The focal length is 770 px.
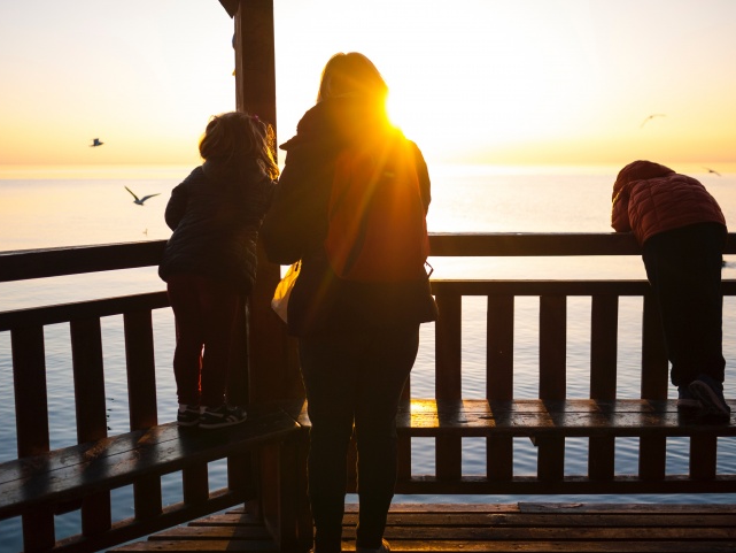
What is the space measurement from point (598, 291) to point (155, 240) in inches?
76.5

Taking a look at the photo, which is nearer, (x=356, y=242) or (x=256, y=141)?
(x=356, y=242)

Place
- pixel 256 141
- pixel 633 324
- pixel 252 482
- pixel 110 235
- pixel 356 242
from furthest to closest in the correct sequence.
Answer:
pixel 110 235 > pixel 633 324 > pixel 252 482 > pixel 256 141 > pixel 356 242

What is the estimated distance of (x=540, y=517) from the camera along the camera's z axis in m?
3.49

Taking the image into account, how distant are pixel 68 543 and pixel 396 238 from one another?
188 centimetres

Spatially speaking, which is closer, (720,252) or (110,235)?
(720,252)

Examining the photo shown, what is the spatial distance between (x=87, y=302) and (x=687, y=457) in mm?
8944

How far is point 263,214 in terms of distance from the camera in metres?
3.02

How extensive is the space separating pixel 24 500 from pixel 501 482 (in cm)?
206

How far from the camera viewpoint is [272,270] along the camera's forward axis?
3314 millimetres

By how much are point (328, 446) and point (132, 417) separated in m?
1.13

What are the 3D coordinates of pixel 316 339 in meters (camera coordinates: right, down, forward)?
(-0.15, 0.19, 2.30)

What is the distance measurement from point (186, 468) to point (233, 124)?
1303 millimetres

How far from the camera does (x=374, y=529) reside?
256 cm

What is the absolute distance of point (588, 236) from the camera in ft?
10.8

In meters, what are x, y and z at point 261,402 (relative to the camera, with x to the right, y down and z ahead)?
(-0.47, 0.55, 3.36)

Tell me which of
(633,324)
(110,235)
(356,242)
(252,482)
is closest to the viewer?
(356,242)

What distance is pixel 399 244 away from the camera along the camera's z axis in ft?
7.41

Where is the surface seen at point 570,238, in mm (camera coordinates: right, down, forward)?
(862, -162, 3287)

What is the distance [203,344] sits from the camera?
3020 mm

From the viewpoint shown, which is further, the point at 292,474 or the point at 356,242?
the point at 292,474

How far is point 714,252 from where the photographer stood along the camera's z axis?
3.07 meters

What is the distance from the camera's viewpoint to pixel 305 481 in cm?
308
